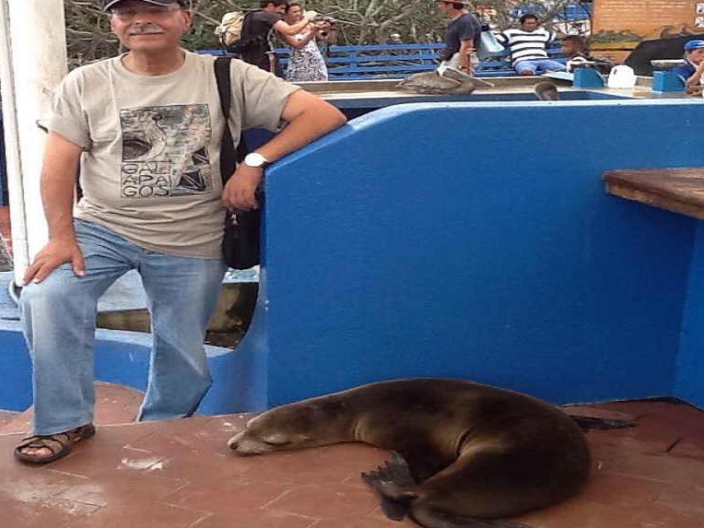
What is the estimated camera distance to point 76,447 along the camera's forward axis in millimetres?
3463

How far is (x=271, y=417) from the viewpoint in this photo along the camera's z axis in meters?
3.51

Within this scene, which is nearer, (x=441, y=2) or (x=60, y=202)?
(x=60, y=202)

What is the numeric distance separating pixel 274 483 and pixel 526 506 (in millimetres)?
786

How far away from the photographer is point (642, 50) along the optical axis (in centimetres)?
1282

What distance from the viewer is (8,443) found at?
3.50 m

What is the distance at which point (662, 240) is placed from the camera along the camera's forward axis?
12.7 feet

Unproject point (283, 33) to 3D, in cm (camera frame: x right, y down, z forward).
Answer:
(-64, -215, 965)

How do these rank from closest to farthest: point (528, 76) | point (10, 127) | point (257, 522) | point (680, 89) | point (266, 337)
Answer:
point (257, 522) < point (266, 337) < point (10, 127) < point (680, 89) < point (528, 76)

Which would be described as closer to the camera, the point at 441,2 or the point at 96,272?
the point at 96,272

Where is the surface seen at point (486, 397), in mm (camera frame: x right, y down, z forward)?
(456, 451, 3493)

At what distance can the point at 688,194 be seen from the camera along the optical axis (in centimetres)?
330

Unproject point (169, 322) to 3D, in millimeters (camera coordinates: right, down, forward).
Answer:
(-634, 201, 3582)

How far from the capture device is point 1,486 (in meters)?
3.20

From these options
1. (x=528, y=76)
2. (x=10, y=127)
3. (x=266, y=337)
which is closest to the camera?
(x=266, y=337)

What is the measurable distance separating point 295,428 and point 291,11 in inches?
297

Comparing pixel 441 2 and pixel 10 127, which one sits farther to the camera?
pixel 441 2

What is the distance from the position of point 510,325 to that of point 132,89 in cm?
159

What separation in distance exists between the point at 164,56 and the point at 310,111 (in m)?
0.52

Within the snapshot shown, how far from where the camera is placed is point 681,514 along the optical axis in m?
3.09

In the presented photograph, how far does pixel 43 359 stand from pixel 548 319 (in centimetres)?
180

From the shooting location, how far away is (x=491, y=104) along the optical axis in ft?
11.8

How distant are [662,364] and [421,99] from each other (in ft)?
13.5
